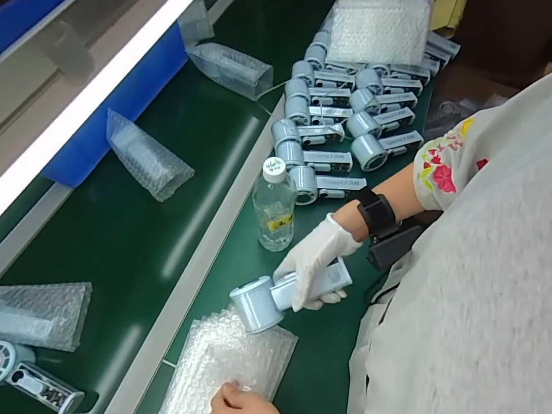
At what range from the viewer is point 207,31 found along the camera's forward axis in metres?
0.896

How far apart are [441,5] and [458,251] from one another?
1.133 m

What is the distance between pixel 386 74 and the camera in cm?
75.0

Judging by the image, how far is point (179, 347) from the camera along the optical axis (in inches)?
20.04

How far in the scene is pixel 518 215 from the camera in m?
0.169

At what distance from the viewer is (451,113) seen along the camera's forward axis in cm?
107.6

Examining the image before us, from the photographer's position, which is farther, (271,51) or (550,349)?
(271,51)

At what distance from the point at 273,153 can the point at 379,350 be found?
47.7cm

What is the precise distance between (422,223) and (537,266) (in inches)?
9.37

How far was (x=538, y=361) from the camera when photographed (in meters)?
0.137

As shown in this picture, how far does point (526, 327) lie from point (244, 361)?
0.379m

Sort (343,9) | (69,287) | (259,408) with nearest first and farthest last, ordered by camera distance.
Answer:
(259,408)
(69,287)
(343,9)

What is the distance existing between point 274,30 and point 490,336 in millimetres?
1524

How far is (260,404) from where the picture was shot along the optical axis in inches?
14.67

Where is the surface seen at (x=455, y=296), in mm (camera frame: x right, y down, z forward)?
(101, 50, 177)

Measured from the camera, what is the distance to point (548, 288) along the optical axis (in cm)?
14.5

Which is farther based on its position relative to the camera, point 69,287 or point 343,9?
point 343,9

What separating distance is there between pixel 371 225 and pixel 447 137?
0.429ft

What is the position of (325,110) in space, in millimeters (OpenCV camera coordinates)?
(110, -215, 705)

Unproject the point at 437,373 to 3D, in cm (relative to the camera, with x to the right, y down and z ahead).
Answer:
(8.5, 8.8, 16.7)

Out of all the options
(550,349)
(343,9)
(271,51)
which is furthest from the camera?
(271,51)

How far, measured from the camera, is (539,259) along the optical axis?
0.154 metres

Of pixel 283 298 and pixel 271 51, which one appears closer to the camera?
pixel 283 298
